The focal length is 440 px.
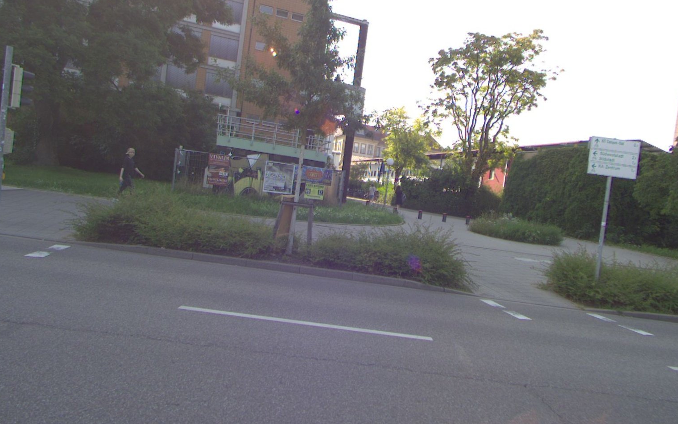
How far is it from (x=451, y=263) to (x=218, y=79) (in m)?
5.84

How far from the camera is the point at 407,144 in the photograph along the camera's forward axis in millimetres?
45825

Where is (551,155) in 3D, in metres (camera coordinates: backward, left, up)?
(-30.87, -15.13, 3.86)

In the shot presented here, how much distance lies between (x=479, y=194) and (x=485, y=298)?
34.9m

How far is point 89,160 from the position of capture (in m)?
27.7

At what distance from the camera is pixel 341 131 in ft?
29.3

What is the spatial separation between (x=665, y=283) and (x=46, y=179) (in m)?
20.3

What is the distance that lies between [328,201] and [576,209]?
1681 cm

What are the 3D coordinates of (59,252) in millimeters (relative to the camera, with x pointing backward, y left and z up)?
(-7452, 4624, -646)

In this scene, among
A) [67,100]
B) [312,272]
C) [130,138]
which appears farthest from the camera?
[130,138]

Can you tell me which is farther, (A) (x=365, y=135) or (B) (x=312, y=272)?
(A) (x=365, y=135)

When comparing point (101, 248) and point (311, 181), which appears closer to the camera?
point (101, 248)

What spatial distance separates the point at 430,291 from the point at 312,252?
7.84ft

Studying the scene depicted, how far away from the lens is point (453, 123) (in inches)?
1808

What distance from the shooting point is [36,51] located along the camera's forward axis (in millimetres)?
15510

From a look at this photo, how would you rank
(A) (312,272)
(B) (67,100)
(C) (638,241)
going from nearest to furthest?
1. (A) (312,272)
2. (B) (67,100)
3. (C) (638,241)

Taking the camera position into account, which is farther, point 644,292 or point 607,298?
point 644,292

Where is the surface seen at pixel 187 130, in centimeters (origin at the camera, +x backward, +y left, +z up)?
(-2546, 870, 447)

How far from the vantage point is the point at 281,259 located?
29.0 feet

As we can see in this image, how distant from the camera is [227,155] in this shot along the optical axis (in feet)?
61.5

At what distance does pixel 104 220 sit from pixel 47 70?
37.6ft

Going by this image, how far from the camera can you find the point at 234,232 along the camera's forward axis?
8618 millimetres

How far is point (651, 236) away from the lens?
2760cm
